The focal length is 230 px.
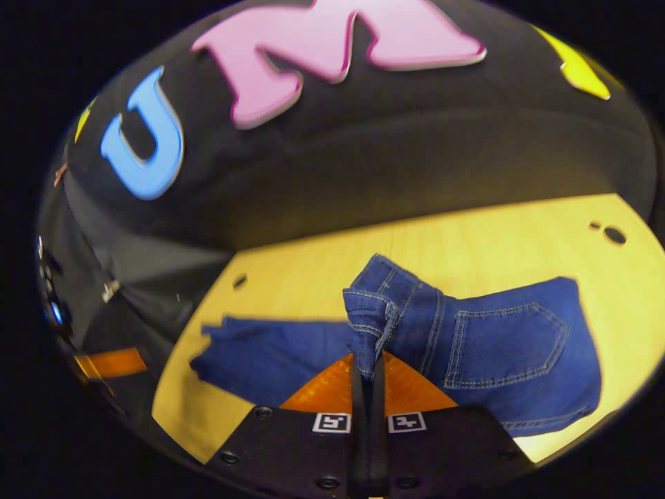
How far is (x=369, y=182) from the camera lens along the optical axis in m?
0.371

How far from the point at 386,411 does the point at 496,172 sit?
16.34 inches

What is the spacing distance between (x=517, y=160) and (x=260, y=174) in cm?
46.8

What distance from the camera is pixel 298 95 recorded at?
0.826 feet

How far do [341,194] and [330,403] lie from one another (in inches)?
15.11

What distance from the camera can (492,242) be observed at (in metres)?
0.341

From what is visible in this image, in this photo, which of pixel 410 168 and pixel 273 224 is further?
pixel 273 224

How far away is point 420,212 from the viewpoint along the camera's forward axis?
0.414m

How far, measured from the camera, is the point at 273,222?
501mm

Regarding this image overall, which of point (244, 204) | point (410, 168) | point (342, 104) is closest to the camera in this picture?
point (342, 104)

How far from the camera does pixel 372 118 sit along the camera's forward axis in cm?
26.6

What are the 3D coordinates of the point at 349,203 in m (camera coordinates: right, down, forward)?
(0.032, -0.102, 0.423)

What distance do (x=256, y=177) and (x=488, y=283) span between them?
1.517 feet

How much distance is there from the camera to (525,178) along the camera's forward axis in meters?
0.275

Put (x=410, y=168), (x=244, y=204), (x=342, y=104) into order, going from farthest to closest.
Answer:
(x=244, y=204) → (x=410, y=168) → (x=342, y=104)

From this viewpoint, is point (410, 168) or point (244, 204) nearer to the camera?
point (410, 168)

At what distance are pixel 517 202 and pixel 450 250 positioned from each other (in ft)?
0.659

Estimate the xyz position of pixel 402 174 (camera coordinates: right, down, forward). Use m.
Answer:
(0.116, -0.145, 0.343)

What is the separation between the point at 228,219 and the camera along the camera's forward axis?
0.511 metres

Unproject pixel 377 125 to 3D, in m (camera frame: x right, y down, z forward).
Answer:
(0.060, -0.207, 0.274)

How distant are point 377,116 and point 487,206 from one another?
301 mm

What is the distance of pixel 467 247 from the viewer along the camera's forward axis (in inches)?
14.07

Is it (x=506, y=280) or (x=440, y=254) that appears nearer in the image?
(x=506, y=280)
